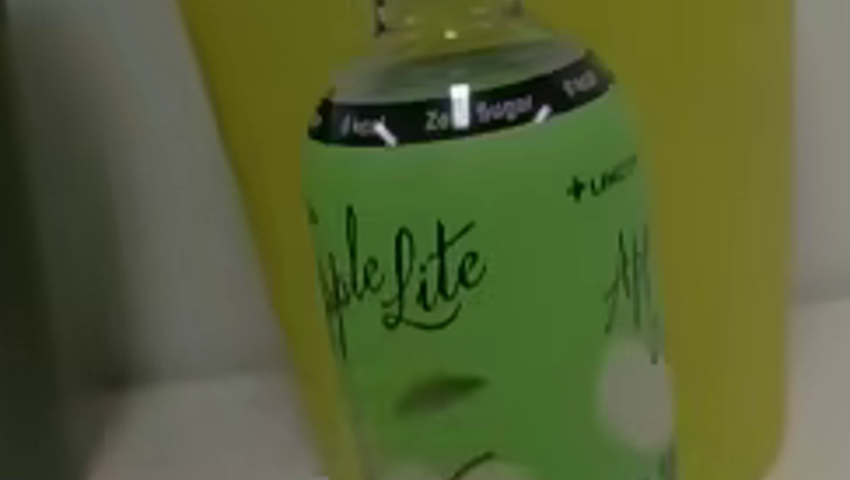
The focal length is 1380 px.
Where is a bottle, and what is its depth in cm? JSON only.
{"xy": [487, 278], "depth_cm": 22.7}
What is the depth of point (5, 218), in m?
0.441
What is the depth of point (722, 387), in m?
0.406
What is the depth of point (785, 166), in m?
0.417
